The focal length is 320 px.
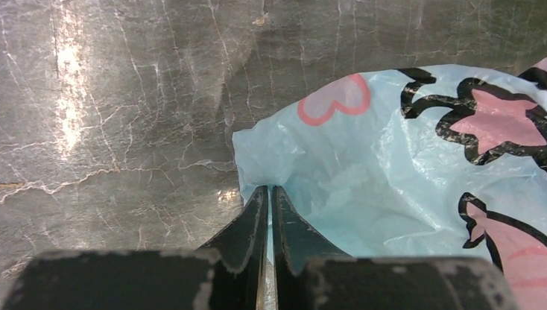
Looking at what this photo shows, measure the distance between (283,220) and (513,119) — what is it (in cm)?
9.0

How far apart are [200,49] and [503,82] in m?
0.115

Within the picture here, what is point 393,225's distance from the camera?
0.129 meters

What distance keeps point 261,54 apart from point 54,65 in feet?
0.252

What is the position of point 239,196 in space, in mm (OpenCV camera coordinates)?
(-17, 20, 157)

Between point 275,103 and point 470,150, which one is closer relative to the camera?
point 470,150

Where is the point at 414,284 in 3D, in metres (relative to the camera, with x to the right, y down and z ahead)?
(0.014, 0.013, 0.031)

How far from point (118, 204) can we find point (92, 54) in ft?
0.203

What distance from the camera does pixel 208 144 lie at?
0.143 m

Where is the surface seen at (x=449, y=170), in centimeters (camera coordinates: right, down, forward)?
(6.6, 0.6, 11.9)

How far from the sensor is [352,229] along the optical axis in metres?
0.135

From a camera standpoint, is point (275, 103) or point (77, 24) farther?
point (275, 103)

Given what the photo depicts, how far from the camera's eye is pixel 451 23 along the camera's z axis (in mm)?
162

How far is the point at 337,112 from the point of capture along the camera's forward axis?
0.126 meters

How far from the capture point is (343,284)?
0.031 m

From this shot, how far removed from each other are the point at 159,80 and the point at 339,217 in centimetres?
9.1

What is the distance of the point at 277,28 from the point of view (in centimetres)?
13.4

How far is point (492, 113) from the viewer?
11.7 cm

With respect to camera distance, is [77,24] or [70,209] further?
[70,209]

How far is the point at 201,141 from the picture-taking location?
141 millimetres

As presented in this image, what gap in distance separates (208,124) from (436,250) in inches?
4.13
